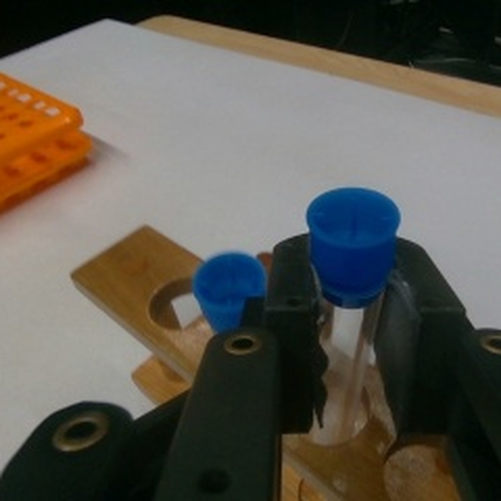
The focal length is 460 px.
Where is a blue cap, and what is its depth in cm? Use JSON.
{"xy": [353, 243], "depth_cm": 7.3}
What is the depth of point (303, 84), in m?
0.458
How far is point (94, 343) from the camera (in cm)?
24.6
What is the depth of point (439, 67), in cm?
185.7
